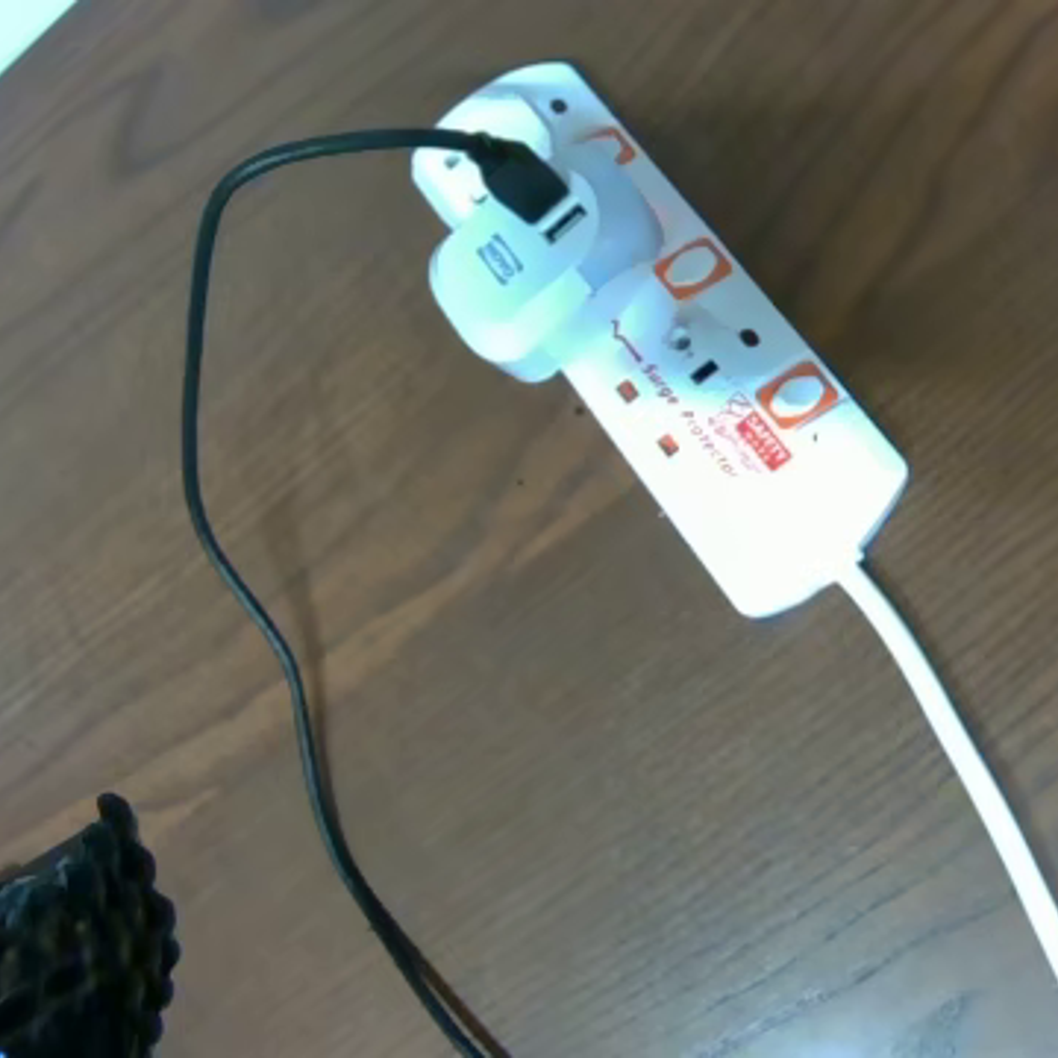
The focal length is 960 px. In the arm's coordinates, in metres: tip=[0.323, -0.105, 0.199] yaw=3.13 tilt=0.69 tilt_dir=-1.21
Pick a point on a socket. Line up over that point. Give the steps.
Socket: pixel (727, 398)
Spot straight below the gripper: (803, 775)
Gap right in the picture ≈ -0.015 m
Gap up in the picture ≈ 0.113 m
Picture right, in the arm's axes = (cos(yaw), sin(yaw)) = (cos(3.13), sin(3.13)) = (-1.000, 0.012)
Picture up, in the arm's axes = (-sin(yaw), cos(yaw)) = (-0.012, -1.000)
Move = gap right · picture right + gap up · picture up = -0.015 · (-1.000, 0.012) + 0.113 · (-0.012, -1.000) = (0.014, -0.113) m
New position = tip + move = (0.323, -0.105) + (0.014, -0.113) = (0.337, -0.218) m
Distance to move = √(0.014² + (-0.113)²) = 0.114 m
Lined up before moving (within 0.02 m)? 0.114 ≥ 0.02, so no
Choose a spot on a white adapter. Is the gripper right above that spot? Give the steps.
White adapter: pixel (509, 263)
Spot straight below the gripper: (803, 775)
Gap right in the picture ≈ -0.072 m
Gap up in the picture ≈ 0.148 m
Picture right, in the arm's axes = (cos(yaw), sin(yaw)) = (cos(3.13), sin(3.13)) = (-1.000, 0.012)
Picture up, in the arm's axes = (-sin(yaw), cos(yaw)) = (-0.012, -1.000)
Move = gap right · picture right + gap up · picture up = -0.072 · (-1.000, 0.012) + 0.148 · (-0.012, -1.000) = (0.070, -0.149) m
New position = tip + move = (0.323, -0.105) + (0.070, -0.149) = (0.393, -0.254) m
Distance to move = √(0.070² + (-0.149)²) = 0.165 m
Lined up (within 0.02 m)? 0.165 ≥ 0.02, so no
